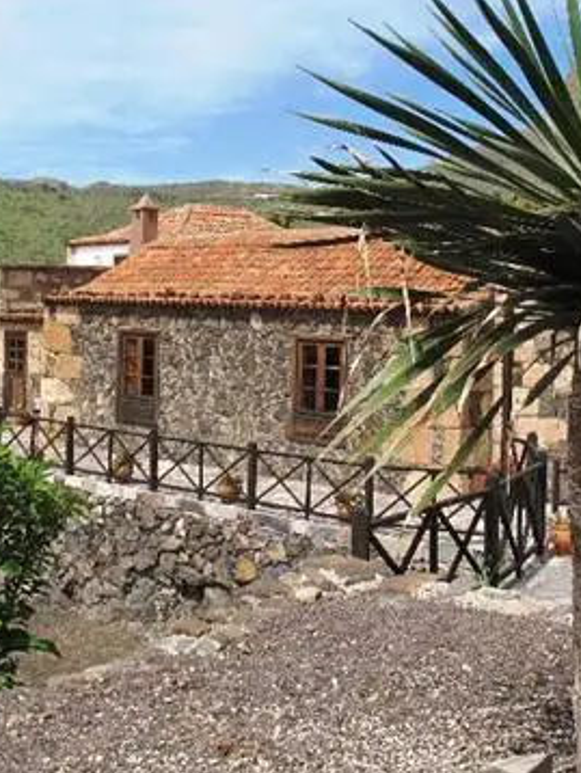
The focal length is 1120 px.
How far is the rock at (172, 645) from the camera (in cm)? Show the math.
Edges: (153, 645), (196, 645)
Actual size ≈ 29.0 cm
Size in pixels = 196 − 153 = 43 px
Distance from the camera = focal length × actual size / size in pixels = 1120 × 29.0 / 43 = 755.3 cm
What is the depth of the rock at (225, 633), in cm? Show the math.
Edges: (206, 638), (250, 630)
Actual size ≈ 31.3 cm
Size in pixels = √((250 − 206)² + (638 − 630)²) = 45 px
Distance from the camera = focal length × actual size / size in pixels = 1120 × 31.3 / 45 = 779.0 cm
